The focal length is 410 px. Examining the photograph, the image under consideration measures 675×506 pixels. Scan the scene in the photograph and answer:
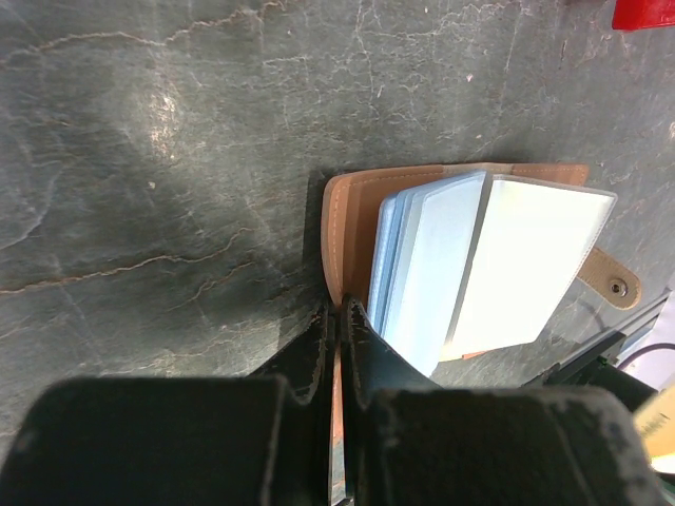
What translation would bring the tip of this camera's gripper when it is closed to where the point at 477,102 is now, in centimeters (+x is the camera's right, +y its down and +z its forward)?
(5.4, -7.9, 1.1)

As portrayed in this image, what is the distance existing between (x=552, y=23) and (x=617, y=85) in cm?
9.2

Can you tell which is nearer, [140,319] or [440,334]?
[140,319]

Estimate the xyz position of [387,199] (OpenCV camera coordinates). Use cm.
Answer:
(1.3, -1.7, 12.6)

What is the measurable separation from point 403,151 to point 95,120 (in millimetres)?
94

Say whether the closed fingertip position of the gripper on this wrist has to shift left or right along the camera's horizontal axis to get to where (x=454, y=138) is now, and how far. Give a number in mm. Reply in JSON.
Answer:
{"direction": "right", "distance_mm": 45}

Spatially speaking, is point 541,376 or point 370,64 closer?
point 370,64

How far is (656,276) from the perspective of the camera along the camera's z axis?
1.702ft

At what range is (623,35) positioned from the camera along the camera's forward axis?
0.695ft

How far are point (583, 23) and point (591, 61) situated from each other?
0.024m

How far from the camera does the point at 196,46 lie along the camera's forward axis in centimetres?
9.1

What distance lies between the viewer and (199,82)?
3.74 inches

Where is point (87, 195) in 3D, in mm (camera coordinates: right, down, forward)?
(-56, -13, 90)

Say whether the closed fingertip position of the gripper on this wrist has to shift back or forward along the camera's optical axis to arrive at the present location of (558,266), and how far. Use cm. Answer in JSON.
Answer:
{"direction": "forward", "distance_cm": 4.4}

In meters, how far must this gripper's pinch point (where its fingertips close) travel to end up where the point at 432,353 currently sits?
0.062

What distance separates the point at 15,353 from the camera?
0.307ft

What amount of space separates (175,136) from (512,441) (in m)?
0.094

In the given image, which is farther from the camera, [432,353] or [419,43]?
[432,353]

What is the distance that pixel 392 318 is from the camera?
15.0 cm

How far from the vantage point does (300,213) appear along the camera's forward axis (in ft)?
0.420

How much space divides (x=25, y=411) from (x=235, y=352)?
55 mm

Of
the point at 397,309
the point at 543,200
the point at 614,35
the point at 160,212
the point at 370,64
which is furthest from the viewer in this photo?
the point at 614,35

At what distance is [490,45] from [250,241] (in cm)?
11.4

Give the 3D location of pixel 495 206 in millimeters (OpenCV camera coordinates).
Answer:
(63, -20, 172)

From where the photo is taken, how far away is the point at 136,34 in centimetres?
8.4

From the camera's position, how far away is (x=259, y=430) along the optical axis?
31 mm

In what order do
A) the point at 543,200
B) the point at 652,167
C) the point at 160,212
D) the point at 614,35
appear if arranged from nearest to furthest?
1. the point at 160,212
2. the point at 543,200
3. the point at 614,35
4. the point at 652,167
